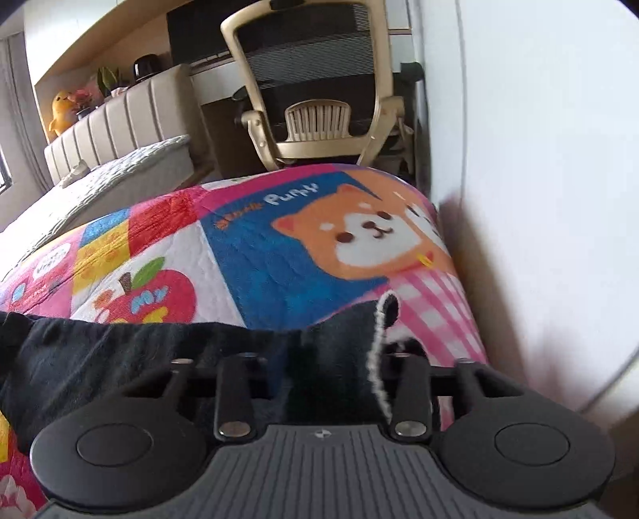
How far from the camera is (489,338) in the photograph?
274 millimetres

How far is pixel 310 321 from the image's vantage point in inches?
7.48

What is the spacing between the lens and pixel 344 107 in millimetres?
743

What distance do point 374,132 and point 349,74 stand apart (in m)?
0.19

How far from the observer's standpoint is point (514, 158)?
0.20 meters

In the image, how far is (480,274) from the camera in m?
0.33

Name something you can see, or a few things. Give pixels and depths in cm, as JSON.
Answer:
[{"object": "white wall", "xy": [539, 159], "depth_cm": 15.1}, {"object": "mat", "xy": [260, 247], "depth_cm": 25.8}]

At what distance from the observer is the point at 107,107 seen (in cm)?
103.9

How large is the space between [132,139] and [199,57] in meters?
0.56

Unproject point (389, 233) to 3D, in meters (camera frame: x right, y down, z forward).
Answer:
(0.059, -0.036, 0.266)

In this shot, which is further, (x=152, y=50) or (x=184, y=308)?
(x=152, y=50)

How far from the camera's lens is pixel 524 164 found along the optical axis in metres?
0.18

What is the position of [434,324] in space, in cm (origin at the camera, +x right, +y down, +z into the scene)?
(7.2, 3.4, 18.6)

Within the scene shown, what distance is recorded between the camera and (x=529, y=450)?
0.04 meters

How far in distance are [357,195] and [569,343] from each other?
25.4cm

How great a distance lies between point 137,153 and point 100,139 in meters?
0.42

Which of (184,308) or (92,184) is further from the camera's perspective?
(92,184)

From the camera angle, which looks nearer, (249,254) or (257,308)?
(257,308)
